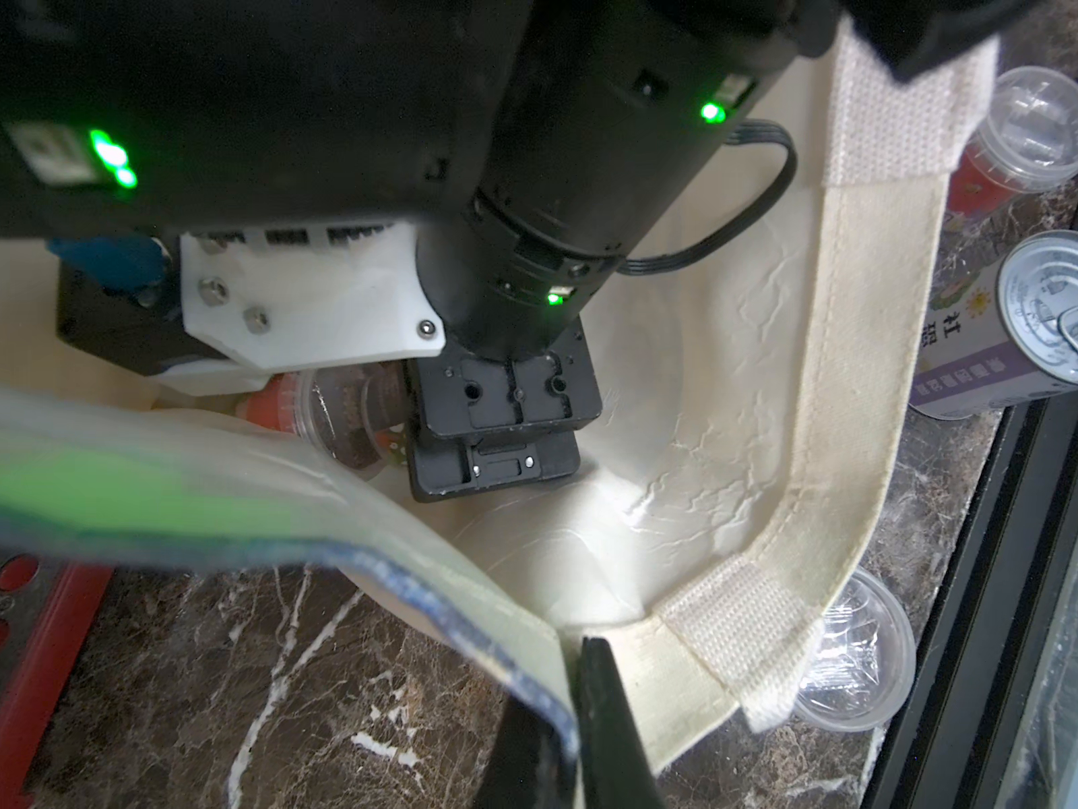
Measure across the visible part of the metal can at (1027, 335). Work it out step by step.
Real size ≈ 6.9 cm
Edge pixels: (1009, 254), (1042, 397)
Size in pixels = √((1042 - 1009)² + (397 - 254)²) = 147 px
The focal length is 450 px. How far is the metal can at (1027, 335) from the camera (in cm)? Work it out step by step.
Distance = focal length × real size / size in pixels = 450 × 6.9 / 147 = 21.1 cm
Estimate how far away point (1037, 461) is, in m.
0.28
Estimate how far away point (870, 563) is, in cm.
27.1
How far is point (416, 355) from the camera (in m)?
0.14
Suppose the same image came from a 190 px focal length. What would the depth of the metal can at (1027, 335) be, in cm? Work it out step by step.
Distance = focal length × real size / size in pixels = 190 × 6.9 / 147 = 8.9 cm
